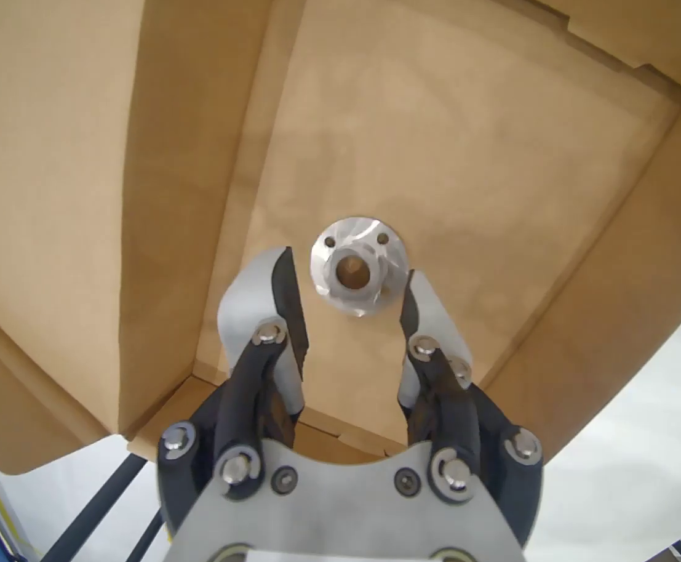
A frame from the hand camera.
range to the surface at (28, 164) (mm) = 127
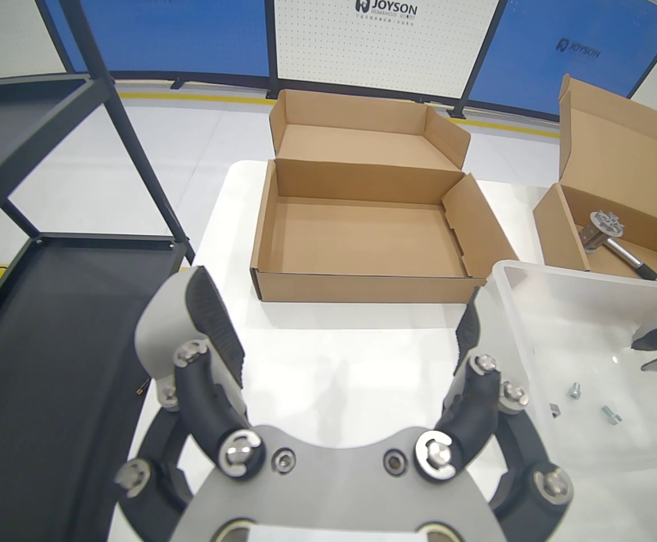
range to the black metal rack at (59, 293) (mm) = 488
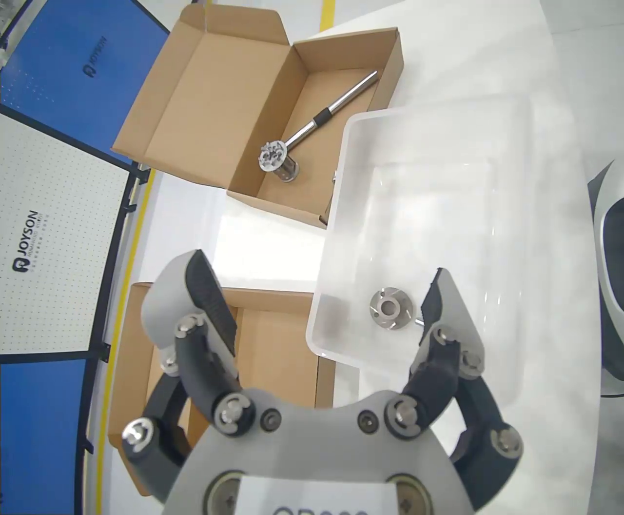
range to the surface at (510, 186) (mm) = 278
